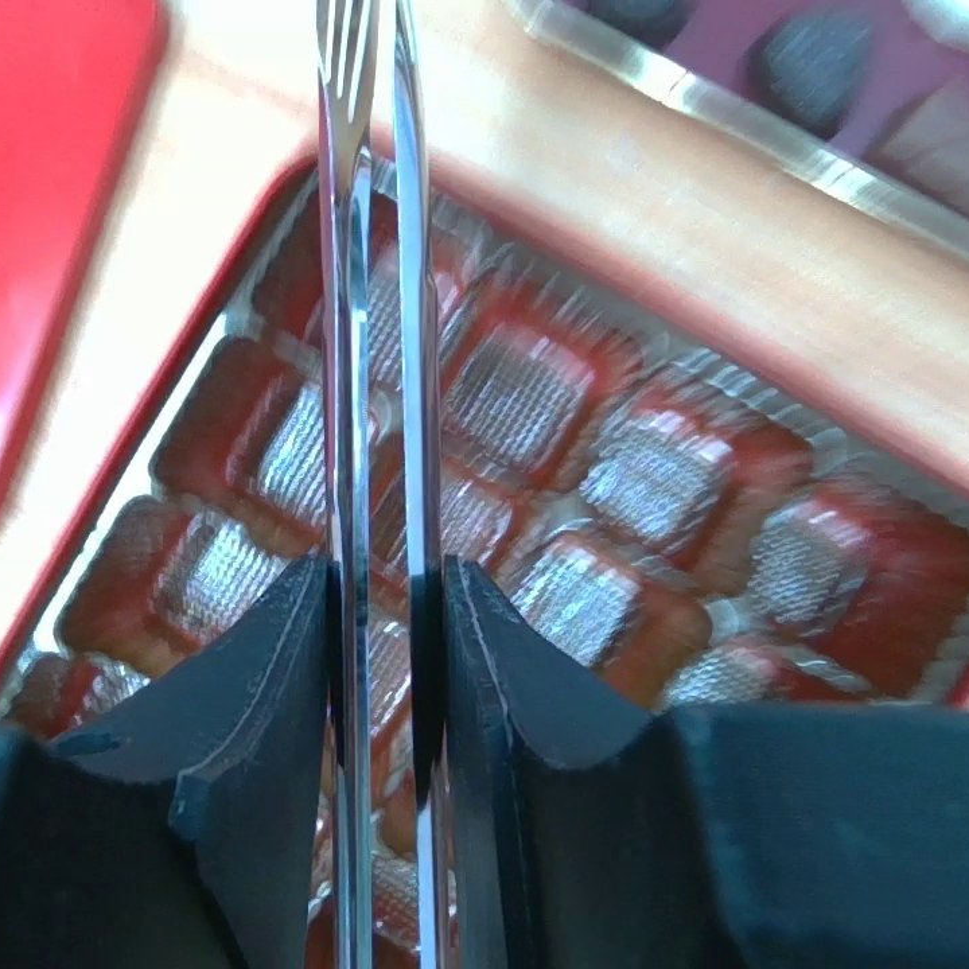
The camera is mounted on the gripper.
the red gridded box at pixel (870, 567) width estimate: 6 centimeters.
